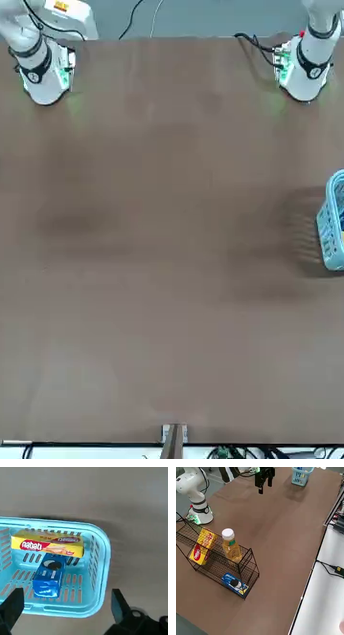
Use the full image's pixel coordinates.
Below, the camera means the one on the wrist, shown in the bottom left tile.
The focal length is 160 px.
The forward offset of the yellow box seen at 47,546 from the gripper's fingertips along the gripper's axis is 26.4 cm.
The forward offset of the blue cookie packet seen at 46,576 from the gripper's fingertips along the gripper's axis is 21.0 cm.
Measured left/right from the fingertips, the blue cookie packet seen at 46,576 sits 6.7 cm to the left.
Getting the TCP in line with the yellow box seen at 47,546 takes 7.4 cm to the left and 0.3 cm up.
